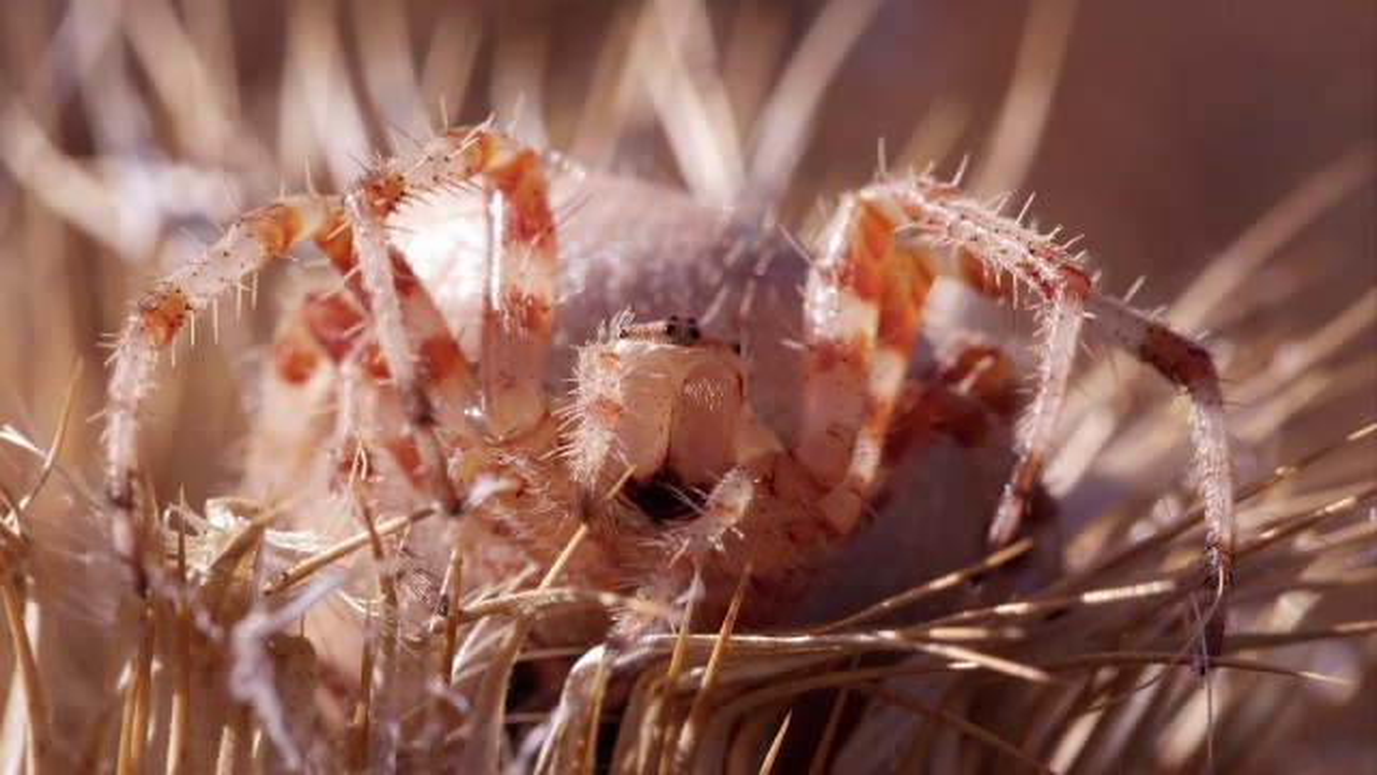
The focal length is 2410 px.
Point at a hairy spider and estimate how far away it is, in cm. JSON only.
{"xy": [637, 386], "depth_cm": 4.3}
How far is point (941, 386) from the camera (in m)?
0.049
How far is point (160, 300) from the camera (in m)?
0.041
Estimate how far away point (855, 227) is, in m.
0.046
